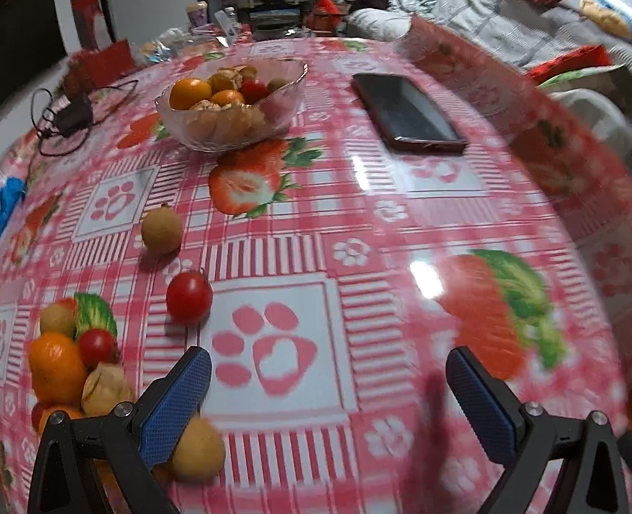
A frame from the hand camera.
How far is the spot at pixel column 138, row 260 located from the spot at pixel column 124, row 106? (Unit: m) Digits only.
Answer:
0.334
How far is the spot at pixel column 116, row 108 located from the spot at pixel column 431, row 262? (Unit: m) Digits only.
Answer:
0.469
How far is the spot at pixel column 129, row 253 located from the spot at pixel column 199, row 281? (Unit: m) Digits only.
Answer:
0.075
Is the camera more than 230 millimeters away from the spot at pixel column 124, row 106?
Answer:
yes
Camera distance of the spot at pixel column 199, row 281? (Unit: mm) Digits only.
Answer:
118
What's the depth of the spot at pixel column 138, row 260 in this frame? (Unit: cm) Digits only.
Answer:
14.7
